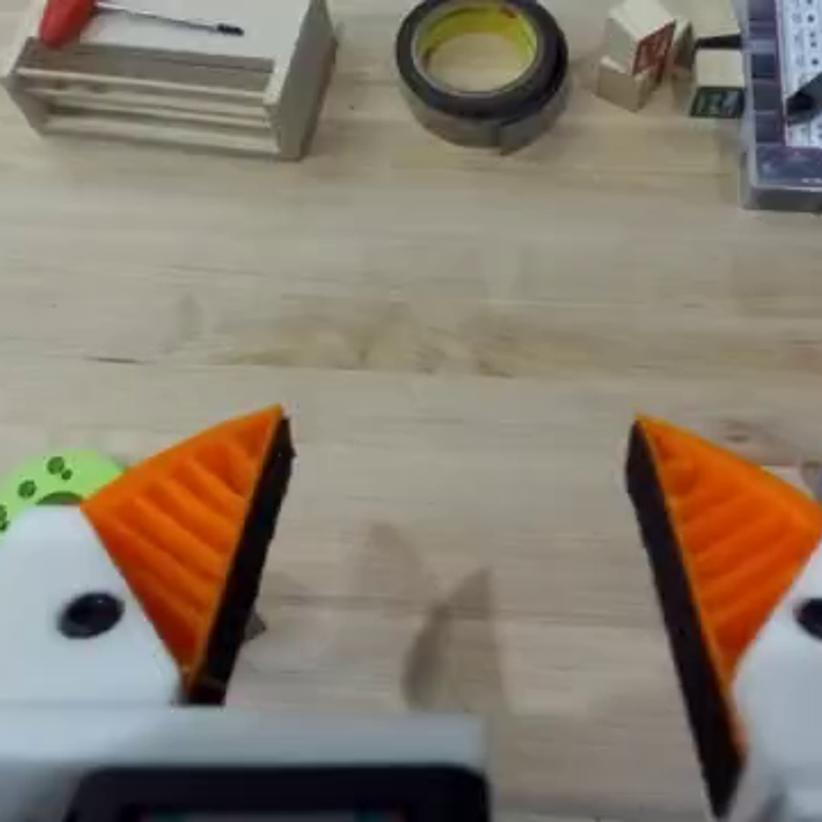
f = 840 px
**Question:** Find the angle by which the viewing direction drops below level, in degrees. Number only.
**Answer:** 68

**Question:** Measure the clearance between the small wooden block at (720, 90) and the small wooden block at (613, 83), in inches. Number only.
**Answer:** 0.8

